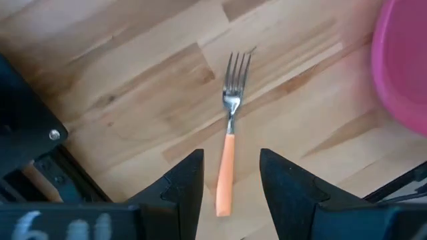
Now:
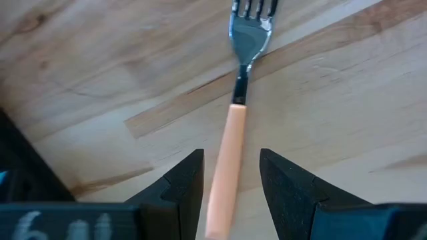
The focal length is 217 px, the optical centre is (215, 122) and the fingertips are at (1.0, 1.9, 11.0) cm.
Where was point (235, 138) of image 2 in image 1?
[230, 153]
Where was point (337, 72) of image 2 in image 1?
[277, 110]
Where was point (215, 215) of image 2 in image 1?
[224, 200]
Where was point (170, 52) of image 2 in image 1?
[190, 110]
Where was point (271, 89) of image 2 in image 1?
[245, 124]
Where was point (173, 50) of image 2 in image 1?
[191, 109]
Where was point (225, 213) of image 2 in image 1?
[229, 197]
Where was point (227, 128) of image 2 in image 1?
[225, 148]
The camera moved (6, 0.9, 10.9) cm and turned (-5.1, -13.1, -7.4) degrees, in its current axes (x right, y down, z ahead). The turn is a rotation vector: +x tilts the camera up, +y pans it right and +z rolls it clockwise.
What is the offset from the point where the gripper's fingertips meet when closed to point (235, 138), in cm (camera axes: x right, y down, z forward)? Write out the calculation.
Match in image 1: (230, 153)
Lens distortion: small
Without the rotation = (230, 153) rotated by (5.1, 13.1, 7.4) degrees = (278, 139)
Parallax in x = 278 − 235 = 43 px
Pixels from centre = 278 − 215 = 63 px
Depth = (focal length × move right − pixels from centre × move ahead) ÷ parallax = (217 × 6 − 63 × 10.9) ÷ 43 = (1302 − 686.7) ÷ 43 = 615.3 ÷ 43 = 14.3 cm
Right of the camera = (x − centre x) × depth ÷ focal length = (235 − 215) × 14.3 ÷ 217 = 1.3 cm
Down from the camera = (y − centre y) × depth ÷ focal length = (138 − 122) × 14.3 ÷ 217 = 1.1 cm
From the fingertips = (right, down, depth) − fingertips = (1.3, 1.1, 14.3) − (1.0, 1.9, 11.0) = (0.3, -0.8, 3.3) cm
Between the fingers? no
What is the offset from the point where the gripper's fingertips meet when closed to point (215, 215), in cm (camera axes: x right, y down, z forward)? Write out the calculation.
Match in image 1: (224, 200)
Lens distortion: small
Without the rotation = (224, 200) rotated by (5.1, 13.1, 7.4) degrees = (265, 185)
Parallax in x = 265 − 215 = 50 px
Pixels from centre = 265 − 215 = 50 px
Depth = (focal length × move right − pixels from centre × move ahead) ÷ parallax = (217 × 6 − 50 × 10.9) ÷ 50 = (1302 − 545) ÷ 50 = 757 ÷ 50 = 15.1 cm
Right of the camera = (x − centre x) × depth ÷ focal length = (215 − 215) × 15.1 ÷ 217 = 0.0 cm
Down from the camera = (y − centre y) × depth ÷ focal length = (215 − 122) × 15.1 ÷ 217 = 6.5 cm
From the fingertips = (right, down, depth) − fingertips = (0.0, 6.5, 15.1) − (1.0, 1.9, 11.0) = (-1.0, 4.6, 4.1) cm
Between the fingers? no
